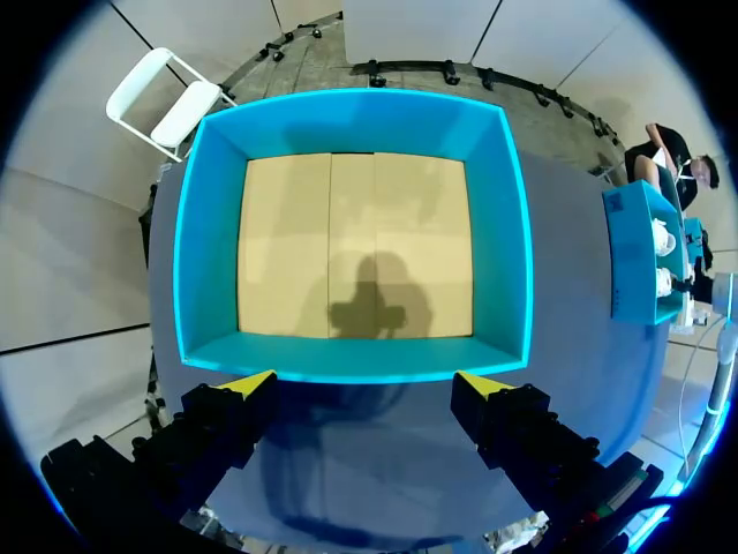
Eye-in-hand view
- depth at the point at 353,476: 34 cm
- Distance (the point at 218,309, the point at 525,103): 208 cm
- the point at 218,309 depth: 28 cm
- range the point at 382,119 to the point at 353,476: 56 cm
